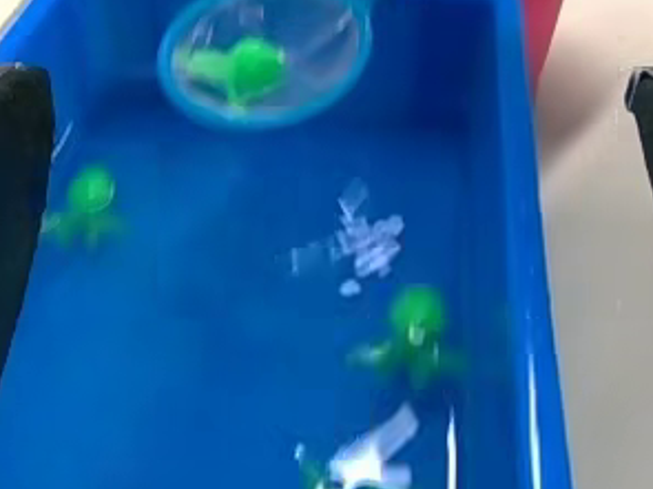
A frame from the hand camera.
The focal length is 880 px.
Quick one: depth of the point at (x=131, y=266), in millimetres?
301 millimetres.

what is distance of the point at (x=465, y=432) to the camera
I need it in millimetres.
246 millimetres.

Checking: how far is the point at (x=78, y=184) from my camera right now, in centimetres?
32.5 centimetres.

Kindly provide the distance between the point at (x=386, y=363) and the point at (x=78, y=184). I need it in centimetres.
13.7 centimetres.

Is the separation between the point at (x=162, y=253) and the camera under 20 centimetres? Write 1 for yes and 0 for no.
0

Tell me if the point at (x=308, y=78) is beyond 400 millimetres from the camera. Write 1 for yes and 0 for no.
0

